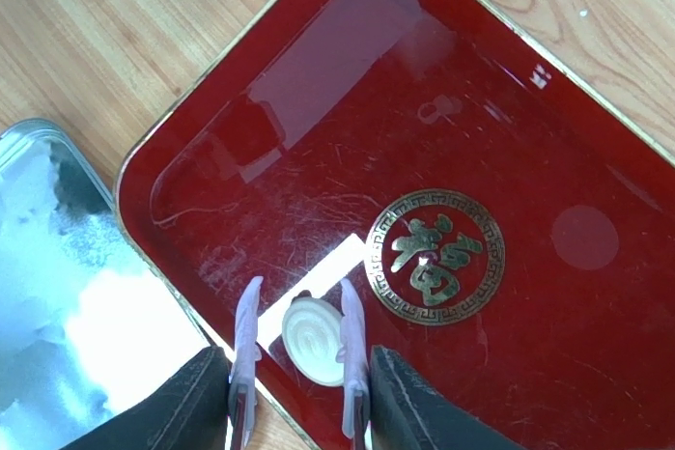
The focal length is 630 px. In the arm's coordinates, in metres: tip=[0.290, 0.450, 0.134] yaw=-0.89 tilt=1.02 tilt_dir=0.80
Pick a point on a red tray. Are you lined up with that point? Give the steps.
Red tray: at (387, 152)
Going straight down, the gripper lands at: (343, 364)
Error right in the image ≈ 0.018 m
Error up in the image ≈ 0.087 m
Image right, in the arm's axes = (cos(yaw), sin(yaw)) = (cos(-0.89), sin(-0.89)) = (0.629, -0.777)
Image up, in the arm's axes = (-sin(yaw), cos(yaw)) = (0.777, 0.629)
Move = error right * image right + error up * image up = 0.018 * (0.629, -0.777) + 0.087 * (0.777, 0.629) = (0.079, 0.041) m
Goal = tip + move = (0.290, 0.450) + (0.079, 0.041) = (0.369, 0.491) m
Distance to move = sqrt(0.079^2 + 0.041^2) = 0.089 m
Lined up (within 0.02 m)? 0.089 >= 0.02, so no
